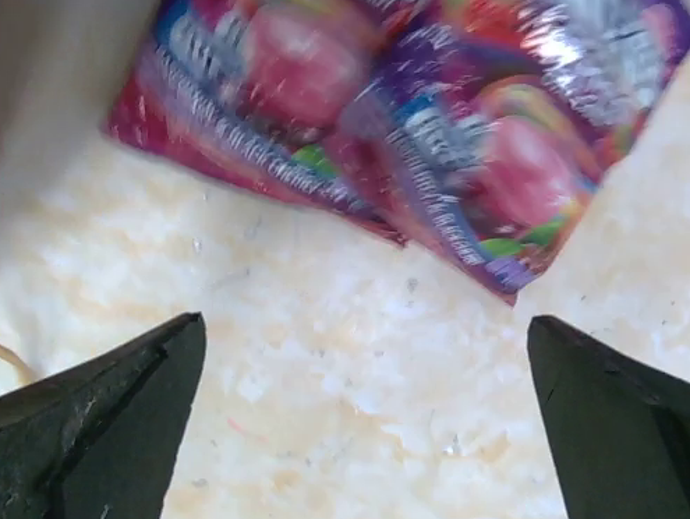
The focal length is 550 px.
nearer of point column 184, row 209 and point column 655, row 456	point column 655, row 456
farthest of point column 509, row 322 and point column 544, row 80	point column 509, row 322
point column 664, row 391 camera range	0.09 metres
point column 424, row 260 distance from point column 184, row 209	0.12 metres
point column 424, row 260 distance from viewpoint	0.28 metres
